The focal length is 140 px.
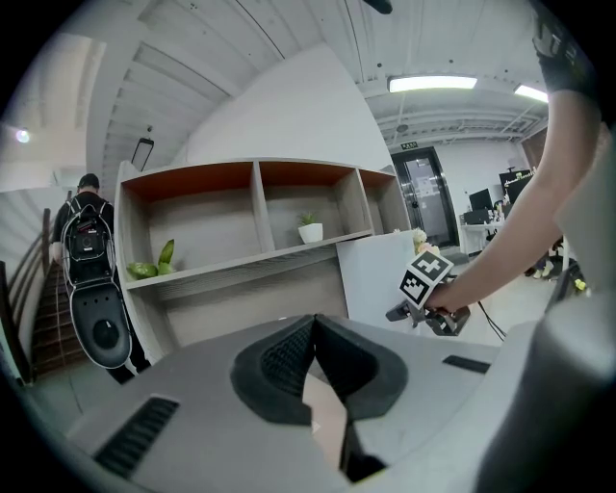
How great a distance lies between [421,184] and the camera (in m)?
2.594

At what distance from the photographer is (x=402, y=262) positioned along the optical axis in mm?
303

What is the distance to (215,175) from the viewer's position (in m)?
0.286

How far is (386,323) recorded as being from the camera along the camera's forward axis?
34.3cm

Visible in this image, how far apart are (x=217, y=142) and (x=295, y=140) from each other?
30.3 cm

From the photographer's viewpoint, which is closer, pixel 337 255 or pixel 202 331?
pixel 202 331

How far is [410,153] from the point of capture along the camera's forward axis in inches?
101.49

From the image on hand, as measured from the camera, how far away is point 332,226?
0.520 m

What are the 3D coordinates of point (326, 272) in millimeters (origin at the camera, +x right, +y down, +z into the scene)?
(57, 96, 489)

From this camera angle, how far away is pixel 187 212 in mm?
319

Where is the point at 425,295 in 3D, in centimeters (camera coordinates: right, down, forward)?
(19.6, 8.5, 20.1)

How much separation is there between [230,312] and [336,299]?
34.6 centimetres

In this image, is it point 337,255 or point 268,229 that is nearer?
point 268,229

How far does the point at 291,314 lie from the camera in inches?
16.61

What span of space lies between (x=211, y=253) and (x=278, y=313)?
25.6cm

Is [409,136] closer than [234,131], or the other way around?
[234,131]

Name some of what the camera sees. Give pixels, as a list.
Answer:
- backpack [89,250]
- pink board [327,415]

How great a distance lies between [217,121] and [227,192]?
41.4cm
